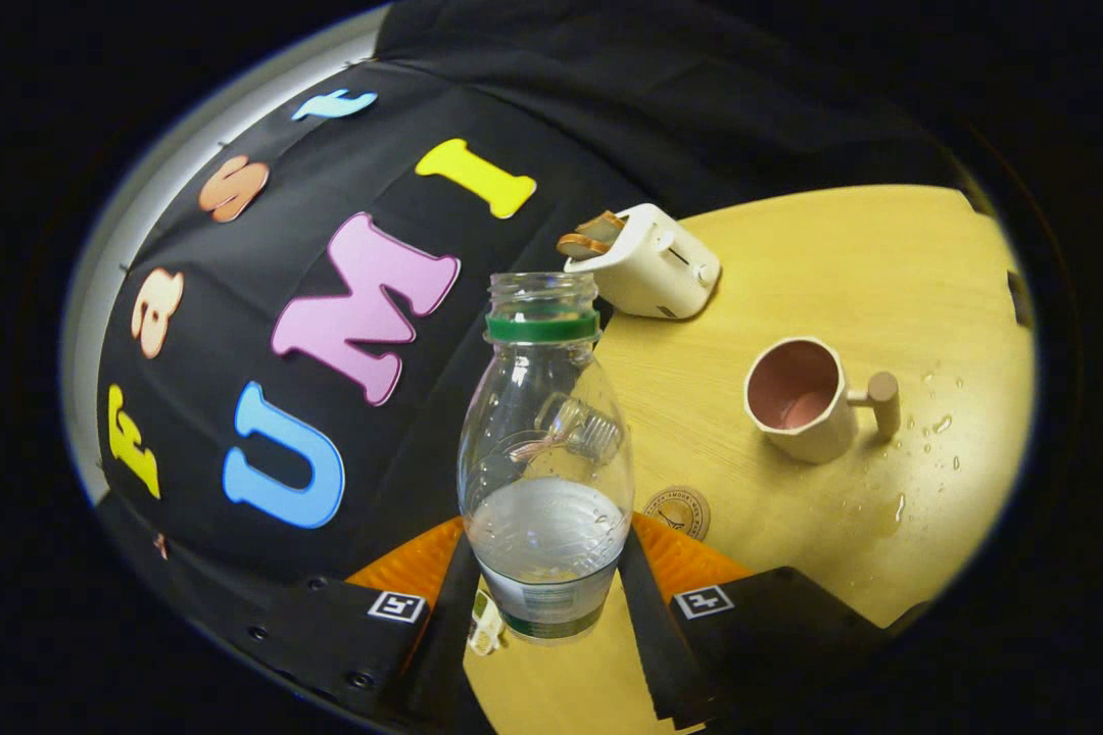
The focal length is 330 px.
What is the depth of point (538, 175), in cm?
68.8
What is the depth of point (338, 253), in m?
0.527
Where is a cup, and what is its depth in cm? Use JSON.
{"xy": [800, 397], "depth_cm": 24.1}
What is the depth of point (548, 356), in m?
0.088
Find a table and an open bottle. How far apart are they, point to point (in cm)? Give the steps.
Table: at (809, 256), depth: about 31.3 cm
Open bottle: at (544, 460), depth: about 8.7 cm
Gap across the image: about 40.1 cm
Depth gap = 31.3 - 8.7 = 22.6 cm
Distance = sqrt(gap across the image^2 + depth gap^2) = sqrt(40.1^2 + 22.6^2) = 46.0 cm
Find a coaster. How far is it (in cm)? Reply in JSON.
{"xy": [679, 509], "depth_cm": 30.9}
